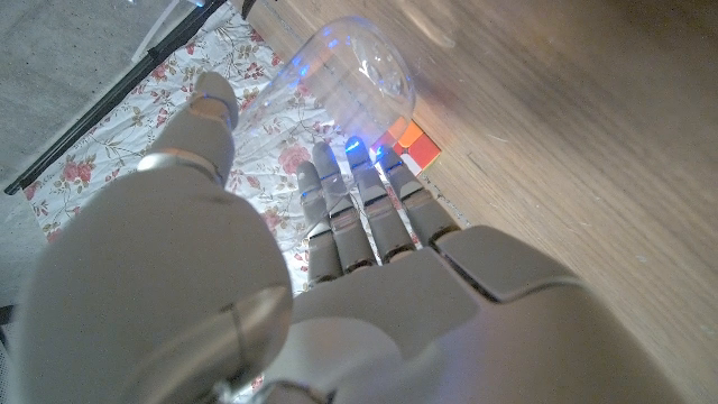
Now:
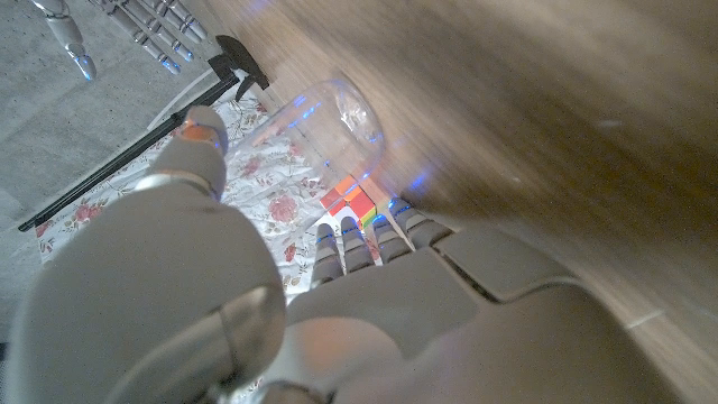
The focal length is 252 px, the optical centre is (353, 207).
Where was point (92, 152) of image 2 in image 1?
[64, 100]
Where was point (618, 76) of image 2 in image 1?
out of view
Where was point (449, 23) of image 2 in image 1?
out of view
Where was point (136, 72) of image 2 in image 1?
out of view
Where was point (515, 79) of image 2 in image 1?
out of view
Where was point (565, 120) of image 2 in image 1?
out of view
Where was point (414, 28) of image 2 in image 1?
out of view
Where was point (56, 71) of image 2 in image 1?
out of view
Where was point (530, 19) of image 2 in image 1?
out of view
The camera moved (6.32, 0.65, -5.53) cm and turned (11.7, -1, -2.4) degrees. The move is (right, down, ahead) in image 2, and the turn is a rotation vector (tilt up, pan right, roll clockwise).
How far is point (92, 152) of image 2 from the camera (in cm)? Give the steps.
Same point in image 1: (64, 100)
Lens distortion: small, but non-square pixels can throw off triangulation
Estimated depth ~ 85.9 cm
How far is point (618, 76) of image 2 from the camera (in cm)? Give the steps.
Same point in image 1: out of view, so can't triangulate
Estimated depth ~ 4.5 cm
